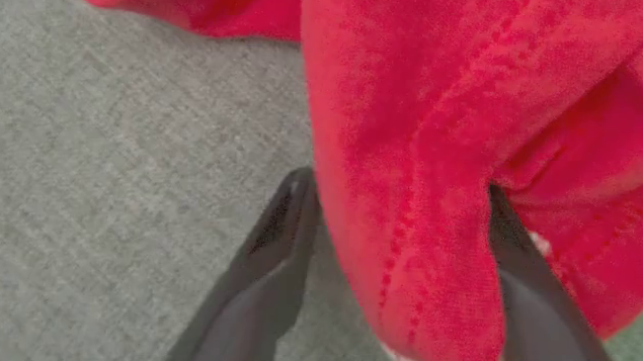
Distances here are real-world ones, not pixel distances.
Measured point to point, pixel (236, 230) and pixel (294, 157) are 18 millimetres apart.
The distance separating pixel (72, 74) and pixel (245, 33) is roughly 38 millimetres.
A straight line from pixel (92, 203) to pixel (125, 172) would be 9 millimetres long.
